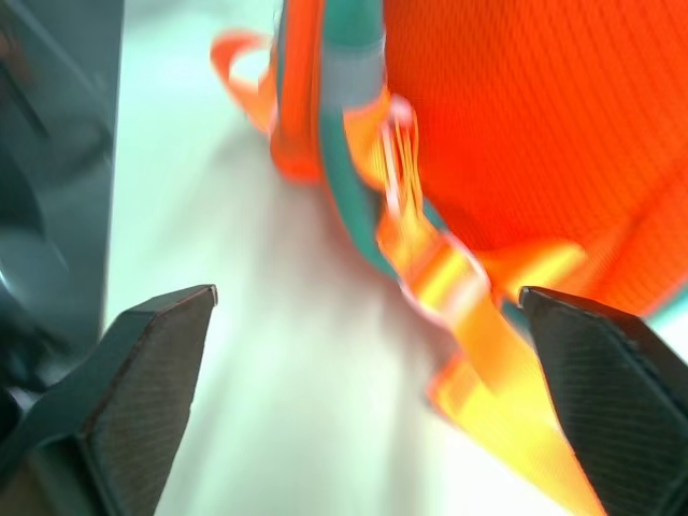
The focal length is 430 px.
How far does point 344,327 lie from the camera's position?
192 mm

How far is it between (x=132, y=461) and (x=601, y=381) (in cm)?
7.7

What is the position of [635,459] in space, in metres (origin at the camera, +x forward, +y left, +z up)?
(0.064, -0.045, -0.031)

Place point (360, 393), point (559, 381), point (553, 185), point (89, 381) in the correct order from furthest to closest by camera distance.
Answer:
point (360, 393)
point (553, 185)
point (559, 381)
point (89, 381)

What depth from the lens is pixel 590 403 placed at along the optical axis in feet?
0.245

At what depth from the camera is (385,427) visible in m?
0.168

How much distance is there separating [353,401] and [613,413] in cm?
11.7

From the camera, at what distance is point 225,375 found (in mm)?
177

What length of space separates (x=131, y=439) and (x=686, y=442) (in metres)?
0.077

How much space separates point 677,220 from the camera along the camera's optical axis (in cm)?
11.2

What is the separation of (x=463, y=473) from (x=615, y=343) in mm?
113

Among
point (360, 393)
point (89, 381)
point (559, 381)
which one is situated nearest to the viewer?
point (89, 381)

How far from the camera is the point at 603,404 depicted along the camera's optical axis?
7.1 centimetres

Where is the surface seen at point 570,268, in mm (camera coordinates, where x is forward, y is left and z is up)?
(132, -72, -3)

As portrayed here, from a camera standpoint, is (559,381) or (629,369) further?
(559,381)

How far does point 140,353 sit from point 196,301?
0.087 feet

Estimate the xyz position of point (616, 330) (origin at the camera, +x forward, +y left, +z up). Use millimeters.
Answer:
(70, -46, -12)

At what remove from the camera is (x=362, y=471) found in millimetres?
160

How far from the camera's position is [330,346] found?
187 millimetres

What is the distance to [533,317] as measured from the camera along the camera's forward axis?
3.84 inches

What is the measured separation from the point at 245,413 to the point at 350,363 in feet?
0.156

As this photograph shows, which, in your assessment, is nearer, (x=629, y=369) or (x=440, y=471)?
(x=629, y=369)

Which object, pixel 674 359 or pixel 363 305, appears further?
pixel 363 305
